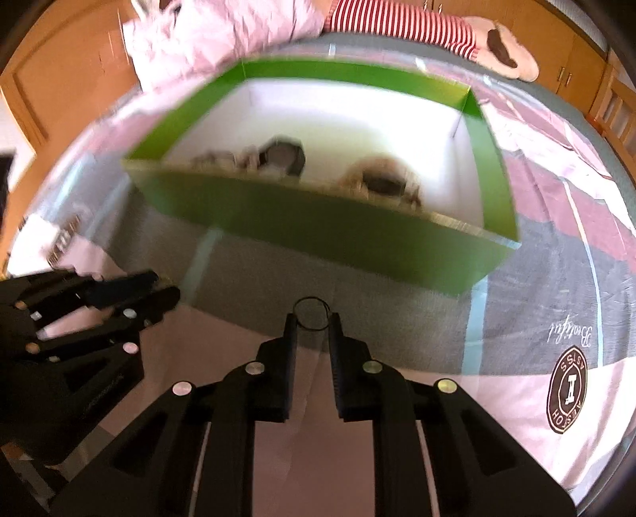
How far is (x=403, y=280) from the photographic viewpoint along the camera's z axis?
15.8 cm

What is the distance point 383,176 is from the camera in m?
0.164

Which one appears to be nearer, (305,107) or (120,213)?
(120,213)

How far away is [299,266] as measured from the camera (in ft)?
0.553

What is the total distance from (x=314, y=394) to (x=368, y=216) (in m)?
0.104

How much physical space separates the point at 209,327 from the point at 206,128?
20.9 centimetres

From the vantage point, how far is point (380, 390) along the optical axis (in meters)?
0.068

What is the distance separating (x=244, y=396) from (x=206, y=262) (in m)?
0.132

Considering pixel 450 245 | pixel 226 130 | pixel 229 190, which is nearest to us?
pixel 450 245

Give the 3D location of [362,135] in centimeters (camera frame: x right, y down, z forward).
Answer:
(5.2, -13.2, 23.4)

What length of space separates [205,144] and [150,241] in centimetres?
12.3

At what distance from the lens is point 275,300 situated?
0.519 ft

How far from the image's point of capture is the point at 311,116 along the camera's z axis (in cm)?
25.5

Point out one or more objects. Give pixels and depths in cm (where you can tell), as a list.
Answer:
- green box [318,238]: 14.7 cm
- round brown badge [568,397]
- thin black ring [312,298]
- dark bracelet [282,157]

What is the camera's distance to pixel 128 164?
0.449 feet

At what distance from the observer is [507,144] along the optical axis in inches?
9.16

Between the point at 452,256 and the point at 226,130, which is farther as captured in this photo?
the point at 226,130

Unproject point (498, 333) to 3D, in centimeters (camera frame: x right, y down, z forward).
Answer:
(13.4, 5.3, 13.4)
